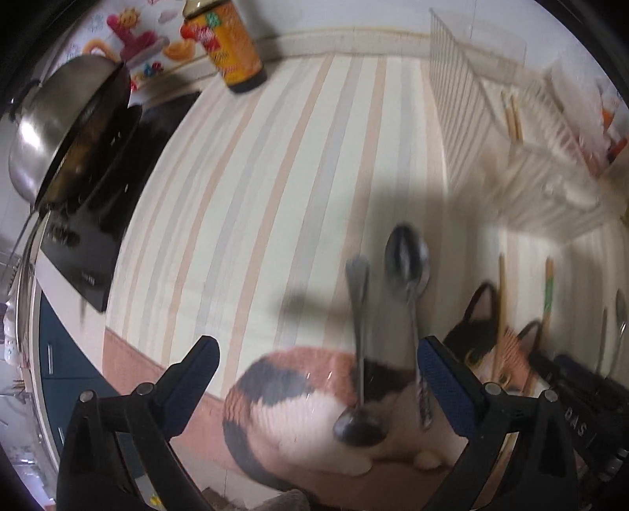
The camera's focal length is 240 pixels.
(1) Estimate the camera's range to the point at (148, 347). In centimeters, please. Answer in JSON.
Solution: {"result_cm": 21.4}
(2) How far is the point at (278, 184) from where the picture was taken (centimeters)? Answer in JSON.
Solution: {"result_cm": 22.2}
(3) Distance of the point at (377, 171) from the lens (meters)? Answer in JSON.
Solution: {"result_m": 0.206}
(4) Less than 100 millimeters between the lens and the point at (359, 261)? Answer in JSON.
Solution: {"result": false}
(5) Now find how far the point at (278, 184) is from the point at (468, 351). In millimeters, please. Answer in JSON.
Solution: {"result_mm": 224}
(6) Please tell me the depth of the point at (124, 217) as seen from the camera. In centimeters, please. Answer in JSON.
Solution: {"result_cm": 26.7}
